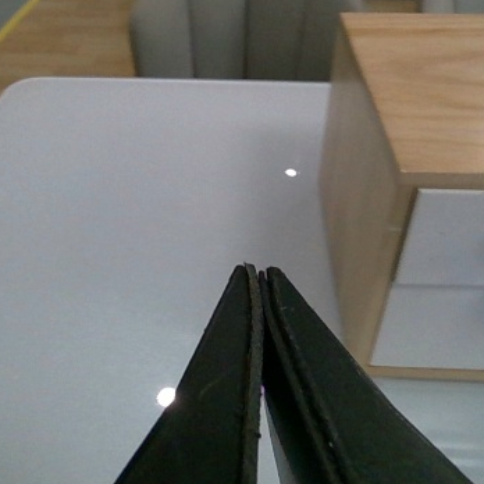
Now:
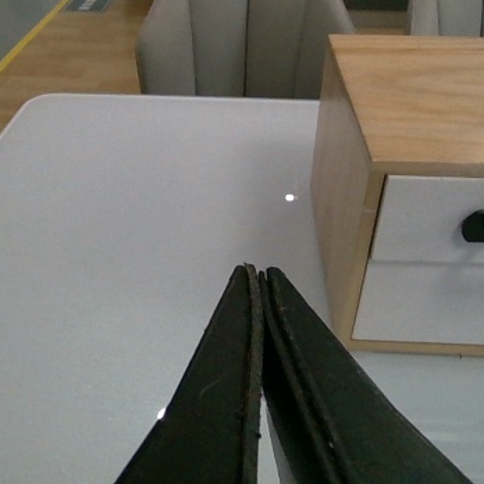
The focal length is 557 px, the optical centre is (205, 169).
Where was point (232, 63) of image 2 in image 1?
[232, 40]
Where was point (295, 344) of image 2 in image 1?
on the gripper
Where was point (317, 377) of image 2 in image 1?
on the gripper
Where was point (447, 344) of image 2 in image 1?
[477, 370]
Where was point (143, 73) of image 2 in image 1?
[137, 51]
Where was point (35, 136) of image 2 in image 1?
[18, 125]
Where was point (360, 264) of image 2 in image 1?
[382, 286]
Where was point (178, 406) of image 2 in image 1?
on the gripper
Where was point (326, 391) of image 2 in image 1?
on the gripper
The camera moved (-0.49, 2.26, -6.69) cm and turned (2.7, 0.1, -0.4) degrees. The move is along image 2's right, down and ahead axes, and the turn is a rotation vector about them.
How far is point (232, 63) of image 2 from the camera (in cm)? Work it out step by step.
Same point in image 1: (232, 40)
Lens distortion: small
Without the rotation = (232, 40) rotated by (-2.7, -0.1, 0.4) degrees = (232, 68)
Disparity in y = 68 − 63 = 5 px, too small to triangulate
Estimated depth ≈ 106.2 cm
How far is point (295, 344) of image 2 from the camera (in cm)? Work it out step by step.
Same point in image 1: it moves with the camera, so can't triangulate
Estimated depth ≈ 7.7 cm
